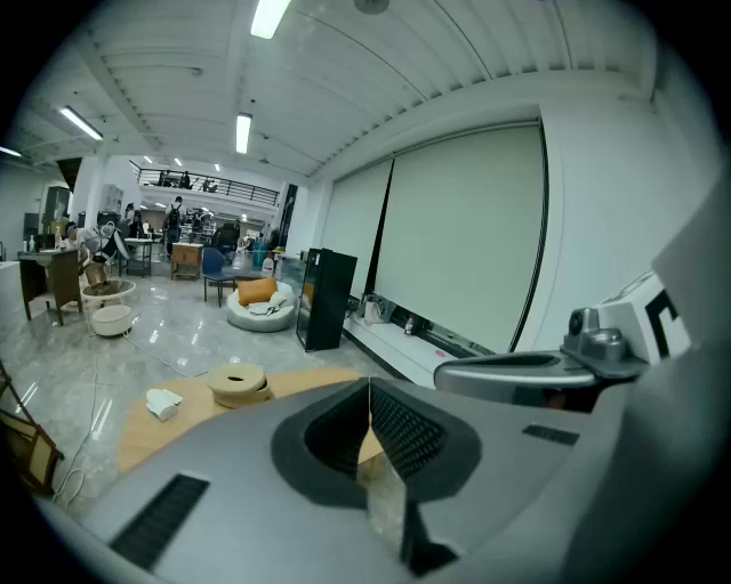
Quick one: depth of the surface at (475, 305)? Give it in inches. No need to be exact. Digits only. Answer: 48
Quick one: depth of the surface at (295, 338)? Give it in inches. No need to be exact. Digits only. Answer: 74
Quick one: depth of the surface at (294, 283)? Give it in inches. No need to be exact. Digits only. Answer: 125
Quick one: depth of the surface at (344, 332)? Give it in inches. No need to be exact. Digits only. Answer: 88
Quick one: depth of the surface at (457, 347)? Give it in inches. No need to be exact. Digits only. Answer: 58
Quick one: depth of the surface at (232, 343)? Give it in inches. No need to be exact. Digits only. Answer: 56
